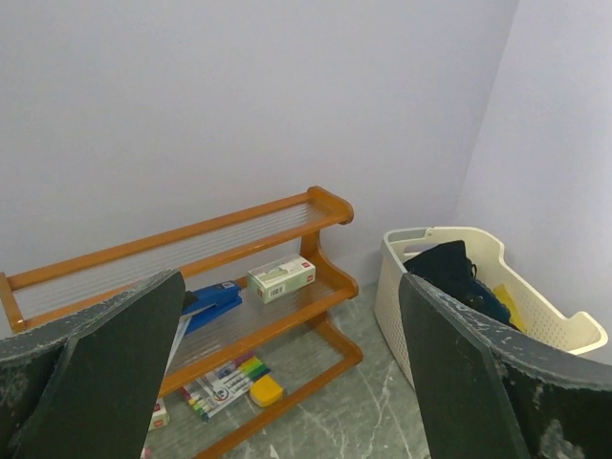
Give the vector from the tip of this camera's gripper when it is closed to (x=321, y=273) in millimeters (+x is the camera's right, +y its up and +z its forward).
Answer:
(35, -62, 616)

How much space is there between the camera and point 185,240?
0.587m

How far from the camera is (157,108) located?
0.588 metres

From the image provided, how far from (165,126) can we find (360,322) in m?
0.560

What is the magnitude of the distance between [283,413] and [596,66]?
823 millimetres

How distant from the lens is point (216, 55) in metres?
0.594

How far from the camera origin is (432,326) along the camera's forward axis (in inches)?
4.34

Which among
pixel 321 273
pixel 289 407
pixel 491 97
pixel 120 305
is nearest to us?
pixel 120 305

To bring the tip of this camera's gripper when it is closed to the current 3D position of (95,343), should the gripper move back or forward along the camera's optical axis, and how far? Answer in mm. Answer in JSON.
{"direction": "back", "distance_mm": 60}

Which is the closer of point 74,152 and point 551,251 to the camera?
point 74,152

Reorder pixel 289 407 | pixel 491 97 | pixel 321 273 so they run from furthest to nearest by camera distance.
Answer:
pixel 491 97, pixel 321 273, pixel 289 407

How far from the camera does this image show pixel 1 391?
6.2 cm

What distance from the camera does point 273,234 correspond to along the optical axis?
0.618m

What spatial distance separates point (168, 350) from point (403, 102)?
0.768 m

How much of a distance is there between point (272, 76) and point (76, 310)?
1.428ft

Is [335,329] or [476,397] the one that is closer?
[476,397]

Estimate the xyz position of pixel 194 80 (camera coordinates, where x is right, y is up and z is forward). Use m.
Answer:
(-0.161, 0.215, 0.596)

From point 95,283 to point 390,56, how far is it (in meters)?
0.609

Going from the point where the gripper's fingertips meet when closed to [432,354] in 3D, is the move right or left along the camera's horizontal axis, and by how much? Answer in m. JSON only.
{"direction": "right", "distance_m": 0.040}

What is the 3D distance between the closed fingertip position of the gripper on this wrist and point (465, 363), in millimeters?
74

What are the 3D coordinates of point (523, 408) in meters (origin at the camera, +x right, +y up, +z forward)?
(0.035, -0.029, 0.065)

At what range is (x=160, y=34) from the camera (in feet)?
1.786

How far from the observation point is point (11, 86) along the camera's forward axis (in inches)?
19.42

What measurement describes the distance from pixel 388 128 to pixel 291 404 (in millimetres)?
545

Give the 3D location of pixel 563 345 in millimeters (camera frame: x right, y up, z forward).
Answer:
(450, -203, 712)

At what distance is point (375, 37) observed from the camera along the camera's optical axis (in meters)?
0.708

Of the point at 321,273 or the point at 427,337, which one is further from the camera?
the point at 321,273
